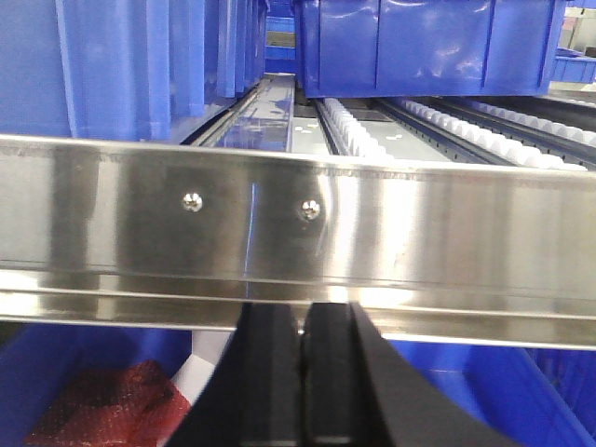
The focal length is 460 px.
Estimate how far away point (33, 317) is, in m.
0.234
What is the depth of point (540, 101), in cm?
85.1
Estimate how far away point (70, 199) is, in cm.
21.8
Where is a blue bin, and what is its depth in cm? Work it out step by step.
Location: (428, 42)
Endpoints: (298, 48), (557, 48)
Size in the image = 557 − 298 = 259 px
Physical size ≈ 44.2 cm
Depth = focal length × physical size / size in the image = 460 × 44.2 / 259 = 78.5 cm
